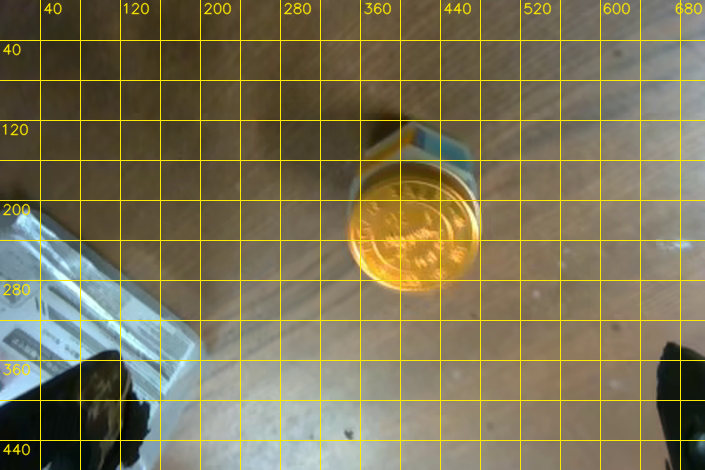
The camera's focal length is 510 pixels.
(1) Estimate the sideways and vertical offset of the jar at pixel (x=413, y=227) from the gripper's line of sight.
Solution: Slide 1.1 cm right and 0.1 cm up.
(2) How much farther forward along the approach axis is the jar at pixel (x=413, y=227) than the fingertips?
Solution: Approx. 5.9 cm.
